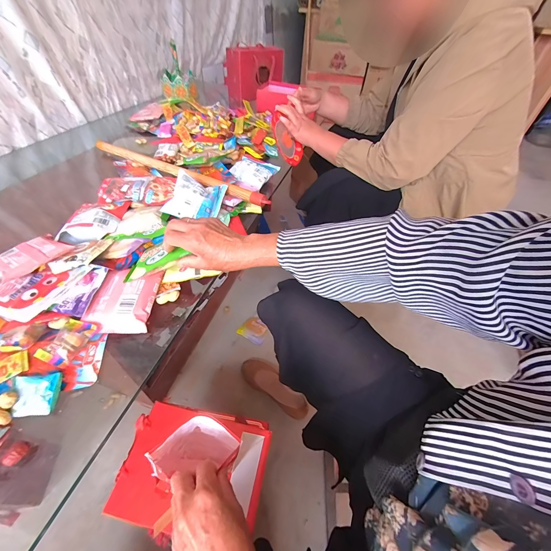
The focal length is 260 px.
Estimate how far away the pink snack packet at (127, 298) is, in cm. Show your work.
Edges: (82, 319), (163, 272)
True span ≈ 15.3 cm
Span in pixels = √((163 - 82)² + (319 - 272)²) = 94 px
Distance from the camera = focal length × true span / span in pixels = 260 × 15.3 / 94 = 42.3 cm
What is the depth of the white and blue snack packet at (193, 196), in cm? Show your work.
Edges: (173, 192), (220, 209)
True span ≈ 11.0 cm
Span in pixels = √((220 - 173)² + (209 - 192)²) = 50 px
Distance from the camera = focal length × true span / span in pixels = 260 × 11.0 / 50 = 57.2 cm
